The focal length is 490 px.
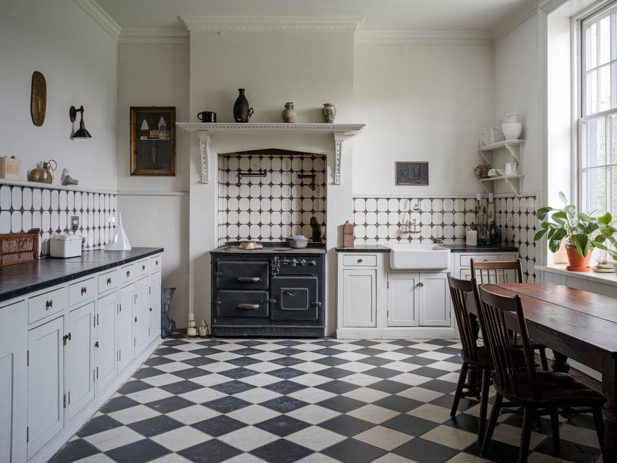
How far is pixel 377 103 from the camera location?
5.59m

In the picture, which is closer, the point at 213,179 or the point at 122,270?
the point at 122,270

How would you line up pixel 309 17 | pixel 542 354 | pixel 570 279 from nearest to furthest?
1. pixel 542 354
2. pixel 570 279
3. pixel 309 17

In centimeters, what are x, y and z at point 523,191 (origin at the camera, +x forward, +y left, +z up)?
(497, -219, 41)

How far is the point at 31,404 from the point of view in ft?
7.68

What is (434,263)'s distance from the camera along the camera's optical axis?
16.1ft

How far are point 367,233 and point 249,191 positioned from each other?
1.46 meters

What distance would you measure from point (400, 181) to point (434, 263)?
3.77 feet

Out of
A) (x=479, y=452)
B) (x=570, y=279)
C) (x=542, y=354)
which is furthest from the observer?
(x=570, y=279)

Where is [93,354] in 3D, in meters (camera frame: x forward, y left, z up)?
(3.15, 1.39, -0.79)

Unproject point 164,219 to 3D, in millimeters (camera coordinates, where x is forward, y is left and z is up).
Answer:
(5449, 1605, 128)

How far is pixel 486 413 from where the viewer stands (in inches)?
115

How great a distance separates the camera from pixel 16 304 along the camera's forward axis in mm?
2221

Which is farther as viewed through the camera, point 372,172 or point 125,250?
point 372,172

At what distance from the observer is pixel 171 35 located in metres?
5.41

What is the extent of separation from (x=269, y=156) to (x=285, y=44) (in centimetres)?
123

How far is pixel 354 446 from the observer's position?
107 inches

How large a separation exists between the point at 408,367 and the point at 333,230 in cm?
174

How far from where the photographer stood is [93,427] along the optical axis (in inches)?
116

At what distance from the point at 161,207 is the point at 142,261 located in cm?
133

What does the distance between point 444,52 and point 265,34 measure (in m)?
2.06

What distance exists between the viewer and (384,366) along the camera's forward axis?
164 inches
